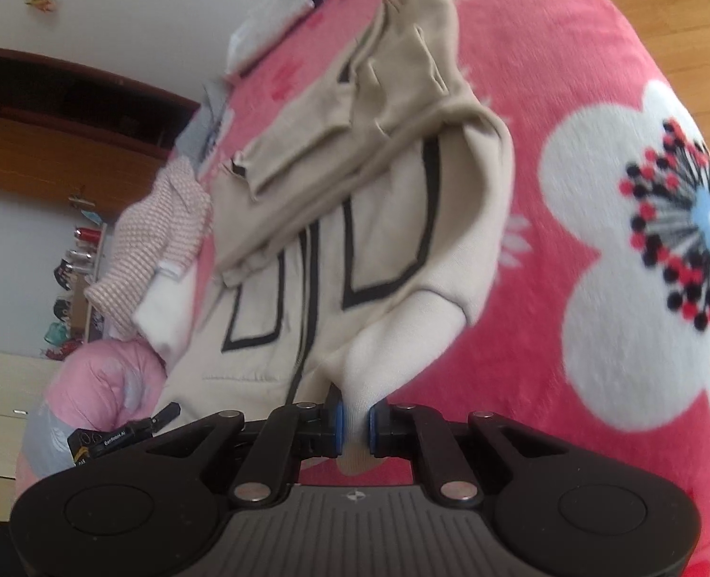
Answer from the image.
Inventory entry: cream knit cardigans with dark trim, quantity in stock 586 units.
Q: Need depth of the pink floral blanket @ (573, 245) from the camera. (in cm)
A: Approximately 18.1 cm.
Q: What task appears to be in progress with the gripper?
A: Folding a garment
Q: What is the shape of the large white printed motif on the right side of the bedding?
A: A flower with rounded petals
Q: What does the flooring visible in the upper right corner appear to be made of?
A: The flooring appears to be made of wood.
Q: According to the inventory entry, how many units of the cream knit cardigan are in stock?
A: The inventory entry lists 586 units in stock.
